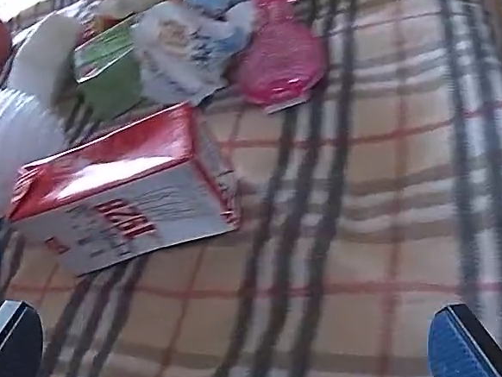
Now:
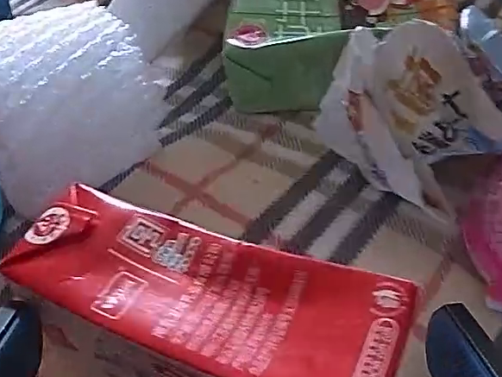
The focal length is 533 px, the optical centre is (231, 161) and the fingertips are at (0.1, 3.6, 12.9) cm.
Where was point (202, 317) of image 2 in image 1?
[109, 172]
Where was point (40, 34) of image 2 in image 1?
out of view
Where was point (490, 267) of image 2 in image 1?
[259, 96]
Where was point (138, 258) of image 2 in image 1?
[67, 172]
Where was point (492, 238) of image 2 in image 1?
[253, 83]
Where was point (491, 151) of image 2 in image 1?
[236, 50]
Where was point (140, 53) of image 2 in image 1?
[38, 100]
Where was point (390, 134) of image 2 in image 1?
[176, 66]
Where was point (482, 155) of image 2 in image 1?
[234, 55]
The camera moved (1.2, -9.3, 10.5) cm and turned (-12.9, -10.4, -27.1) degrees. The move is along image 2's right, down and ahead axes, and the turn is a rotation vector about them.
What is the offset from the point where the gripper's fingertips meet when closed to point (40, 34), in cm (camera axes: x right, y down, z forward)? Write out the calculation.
Same point in image 1: out of view, so can't triangulate
Depth ≈ 16.3 cm
Right of the camera ≈ -6.3 cm
Down from the camera ≈ -4.2 cm
Offset = (right, down, depth) − fingertips = (-6.3, -4.2, 16.3) − (0.1, 3.6, 12.9) = (-6.4, -7.8, 3.4) cm
Would the fingertips close on that exact spot? no
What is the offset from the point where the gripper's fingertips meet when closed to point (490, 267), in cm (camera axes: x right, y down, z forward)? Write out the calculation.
Same point in image 1: (259, 96)
Lens distortion: large, but it mostly cancels out here
Without the rotation = (259, 96) rotated by (12.9, 10.4, 27.1) degrees = (418, 15)
Disparity in y = 15 − 267 = -252 px
Pixels from centre = 15 − 161 = -146 px
Depth = (focal length × move down − pixels from centre × move ahead) / disparity = (533 × (-9.3) − (-146) × 10.5) / (-252) = (-4956.9 − (-1533)) / (-252) = -3423.9 / (-252) = 13.6 cm
Right of the camera ≈ 7.3 cm
Down from the camera ≈ 3.0 cm
Offset = (right, down, depth) − fingertips = (7.3, 3.0, 13.6) − (0.1, 3.6, 12.9) = (7.2, -0.6, 0.7) cm
Would the fingertips close on that exact spot? no
